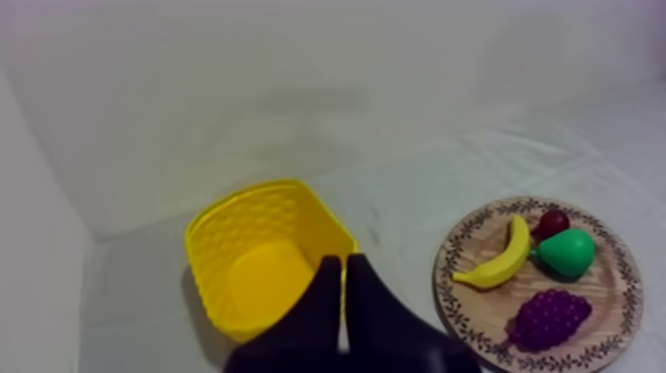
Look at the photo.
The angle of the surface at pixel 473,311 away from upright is 81 deg.
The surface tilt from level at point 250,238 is 80 deg.
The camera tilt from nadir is 51 deg.
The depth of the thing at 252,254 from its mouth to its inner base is 109 millimetres.
